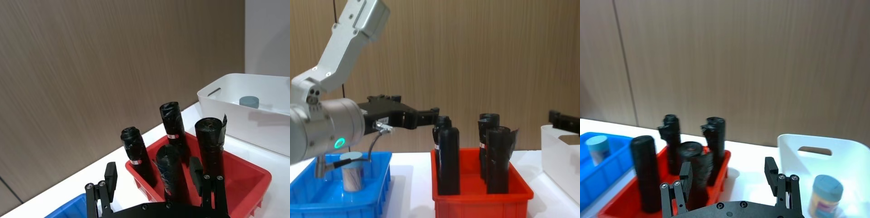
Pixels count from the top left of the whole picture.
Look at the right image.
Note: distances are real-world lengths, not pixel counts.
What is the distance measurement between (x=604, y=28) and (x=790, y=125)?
71.3 cm

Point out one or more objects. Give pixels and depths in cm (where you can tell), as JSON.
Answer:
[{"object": "blue box", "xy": [597, 148], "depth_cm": 46.3}, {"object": "white box", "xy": [797, 177]}]

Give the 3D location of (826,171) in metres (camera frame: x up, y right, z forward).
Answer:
(-0.158, 0.259, 0.447)

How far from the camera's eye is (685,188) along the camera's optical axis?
13.6cm

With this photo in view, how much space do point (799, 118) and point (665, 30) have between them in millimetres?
500

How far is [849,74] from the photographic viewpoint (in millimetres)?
462

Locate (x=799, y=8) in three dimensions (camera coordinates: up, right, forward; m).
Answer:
(0.252, 0.189, 0.442)

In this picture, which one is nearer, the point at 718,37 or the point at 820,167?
the point at 820,167

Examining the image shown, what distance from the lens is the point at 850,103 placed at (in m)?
0.486

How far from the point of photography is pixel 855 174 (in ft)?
1.343

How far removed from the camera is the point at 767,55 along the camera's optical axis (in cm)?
50.3

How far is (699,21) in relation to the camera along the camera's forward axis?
524 millimetres

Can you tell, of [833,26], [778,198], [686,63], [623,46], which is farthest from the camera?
[623,46]

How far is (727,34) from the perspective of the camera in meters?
0.514

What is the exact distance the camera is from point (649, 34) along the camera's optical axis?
0.582 m

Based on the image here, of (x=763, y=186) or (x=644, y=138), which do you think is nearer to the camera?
(x=644, y=138)

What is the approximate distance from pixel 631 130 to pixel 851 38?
0.784m

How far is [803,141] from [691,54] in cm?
41.3
